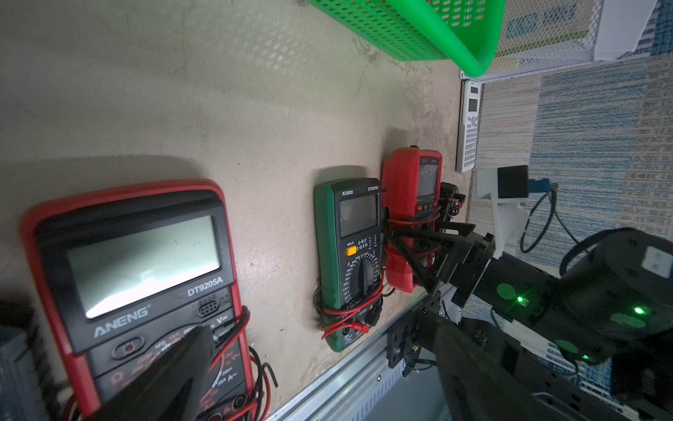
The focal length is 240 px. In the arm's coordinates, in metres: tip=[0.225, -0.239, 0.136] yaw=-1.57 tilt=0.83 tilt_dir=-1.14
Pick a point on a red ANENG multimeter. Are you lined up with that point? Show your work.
Red ANENG multimeter: at (129, 252)
Spot straight below the gripper: (235, 271)
Gap right in the image ≈ -0.051 m
Gap up in the image ≈ 0.025 m
Image right, in the arm's axes = (cos(yaw), sin(yaw)) = (cos(-1.57), sin(-1.57)) = (0.001, -1.000)
Image up, in the arm's axes = (-sin(yaw), cos(yaw)) = (1.000, 0.001)
Move = gap right * image right + gap up * image up = -0.051 * (0.001, -1.000) + 0.025 * (1.000, 0.001) = (0.025, 0.051) m
Target = tip + move = (0.225, -0.239) + (0.025, 0.051) = (0.250, -0.188) m
Length of the move = sqrt(0.025^2 + 0.051^2) = 0.057 m
Lined up (within 0.02 m)? 0.057 >= 0.02, so no
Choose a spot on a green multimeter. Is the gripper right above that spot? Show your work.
Green multimeter: at (349, 215)
Spot straight below the gripper: (235, 271)
Gap right in the image ≈ 0.117 m
Gap up in the image ≈ 0.017 m
Image right, in the arm's axes = (cos(yaw), sin(yaw)) = (cos(-1.57), sin(-1.57)) = (0.001, -1.000)
Image up, in the arm's axes = (-sin(yaw), cos(yaw)) = (1.000, 0.001)
Move = gap right * image right + gap up * image up = 0.117 * (0.001, -1.000) + 0.017 * (1.000, 0.001) = (0.017, -0.117) m
Target = tip + move = (0.225, -0.239) + (0.017, -0.117) = (0.242, -0.356) m
Length of the move = sqrt(0.017^2 + (-0.117)^2) = 0.118 m
Lined up (within 0.02 m)? 0.118 >= 0.02, so no
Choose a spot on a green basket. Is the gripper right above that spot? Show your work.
Green basket: at (421, 18)
Spot straight below the gripper: (235, 271)
Gap right in the image ≈ 0.103 m
Gap up in the image ≈ 0.151 m
Image right, in the arm's axes = (cos(yaw), sin(yaw)) = (cos(-1.57), sin(-1.57)) = (0.001, -1.000)
Image up, in the arm's axes = (-sin(yaw), cos(yaw)) = (1.000, 0.001)
Move = gap right * image right + gap up * image up = 0.103 * (0.001, -1.000) + 0.151 * (1.000, 0.001) = (0.151, -0.103) m
Target = tip + move = (0.225, -0.239) + (0.151, -0.103) = (0.376, -0.342) m
Length of the move = sqrt(0.151^2 + (-0.103)^2) = 0.183 m
Lined up (within 0.02 m)? 0.183 >= 0.02, so no
